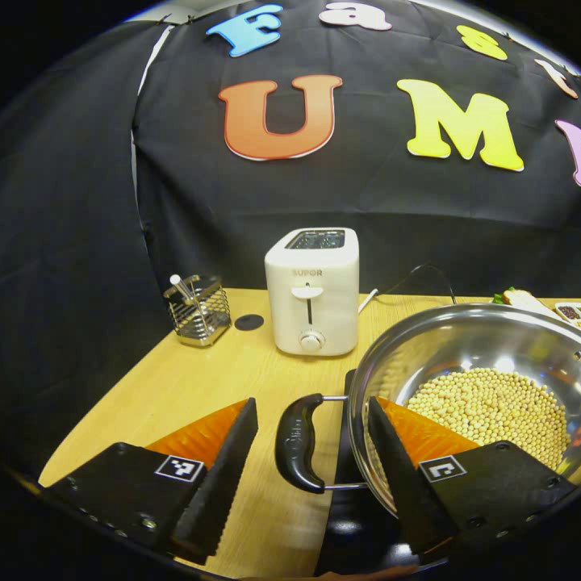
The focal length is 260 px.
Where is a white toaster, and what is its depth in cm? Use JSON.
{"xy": [311, 263], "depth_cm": 28.0}
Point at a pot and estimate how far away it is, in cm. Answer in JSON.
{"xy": [455, 337], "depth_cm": 22.9}
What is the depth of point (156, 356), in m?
0.32
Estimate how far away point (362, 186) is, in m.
0.52
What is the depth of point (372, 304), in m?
0.50
